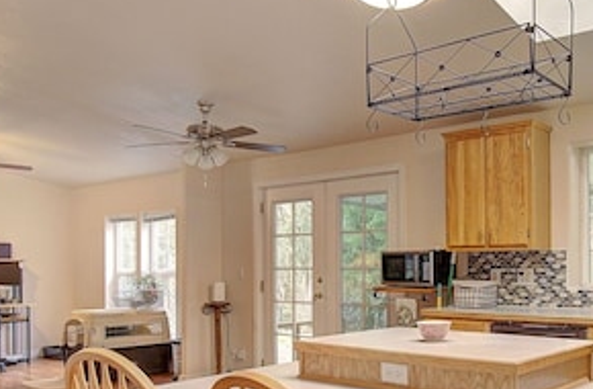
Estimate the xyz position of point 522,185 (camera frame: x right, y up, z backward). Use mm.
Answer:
(1427, 60, -3745)

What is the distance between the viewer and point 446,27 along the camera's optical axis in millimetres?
3095

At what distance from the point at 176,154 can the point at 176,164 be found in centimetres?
47

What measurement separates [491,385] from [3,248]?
764 centimetres

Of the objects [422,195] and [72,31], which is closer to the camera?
[72,31]

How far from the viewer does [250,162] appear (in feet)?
20.6

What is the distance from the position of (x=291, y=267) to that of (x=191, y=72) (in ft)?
7.37

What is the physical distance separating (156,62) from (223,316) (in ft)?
9.90

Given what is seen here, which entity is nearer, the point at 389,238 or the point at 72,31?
the point at 72,31

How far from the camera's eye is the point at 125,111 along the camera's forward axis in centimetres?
521

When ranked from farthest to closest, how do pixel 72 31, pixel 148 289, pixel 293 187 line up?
1. pixel 148 289
2. pixel 293 187
3. pixel 72 31

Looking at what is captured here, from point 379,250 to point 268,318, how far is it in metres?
1.51

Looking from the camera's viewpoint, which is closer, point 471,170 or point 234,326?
point 471,170

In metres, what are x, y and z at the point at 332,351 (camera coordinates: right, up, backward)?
(0.12, -0.52, -2.01)

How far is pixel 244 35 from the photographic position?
11.9 feet

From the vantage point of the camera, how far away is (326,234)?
17.9 feet

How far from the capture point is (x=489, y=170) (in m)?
3.91

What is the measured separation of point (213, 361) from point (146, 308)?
1205 millimetres

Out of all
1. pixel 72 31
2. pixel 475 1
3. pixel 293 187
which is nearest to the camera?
pixel 475 1

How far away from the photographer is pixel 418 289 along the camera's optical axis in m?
4.27

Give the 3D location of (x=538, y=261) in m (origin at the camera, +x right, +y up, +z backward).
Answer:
(1.63, -0.44, -3.92)

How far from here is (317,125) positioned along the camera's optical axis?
4952 mm

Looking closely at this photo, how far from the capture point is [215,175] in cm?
661
